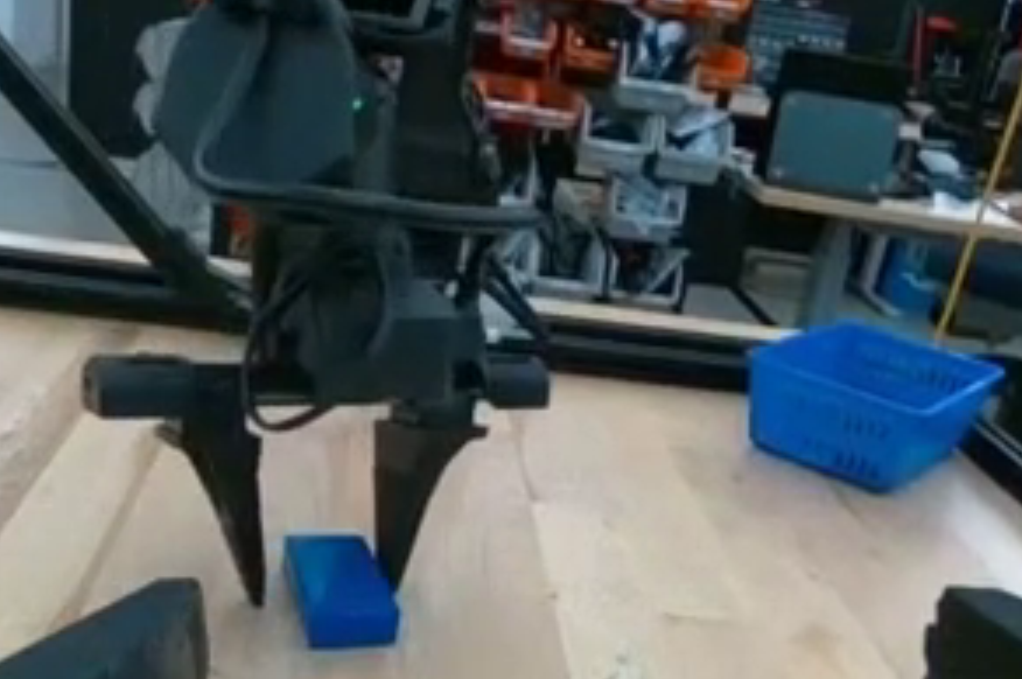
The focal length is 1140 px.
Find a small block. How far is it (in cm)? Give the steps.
Pixel: (348, 603)
Edges: (295, 593), (393, 593)
Size in pixels = 393 - 295 = 98 px
Real size: about 3.8 cm
Distance = focal length * real size / size in pixels = 1140 * 3.8 / 98 = 44.2 cm
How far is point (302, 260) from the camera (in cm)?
41.4
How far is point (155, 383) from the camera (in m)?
0.402
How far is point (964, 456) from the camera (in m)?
0.716
